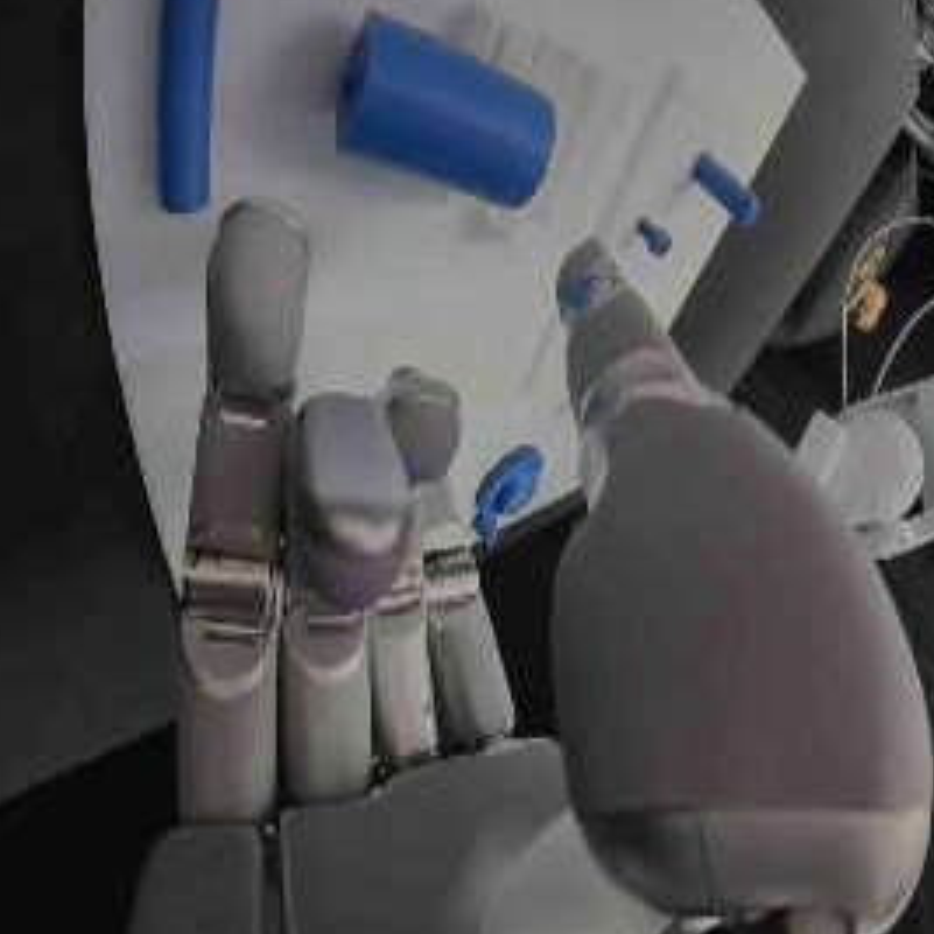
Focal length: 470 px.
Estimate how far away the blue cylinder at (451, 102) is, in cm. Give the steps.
Actual size: about 2.8 cm
Opposite edges: (426, 172), (468, 57)
Size in the image = sqrt((468 - 426)^2 + (172 - 57)^2) = 122 px
Distance = focal length * actual size / size in the image = 470 * 2.8 / 122 = 10.8 cm
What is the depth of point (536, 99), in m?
0.121
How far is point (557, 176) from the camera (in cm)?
19.1
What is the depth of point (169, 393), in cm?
13.9
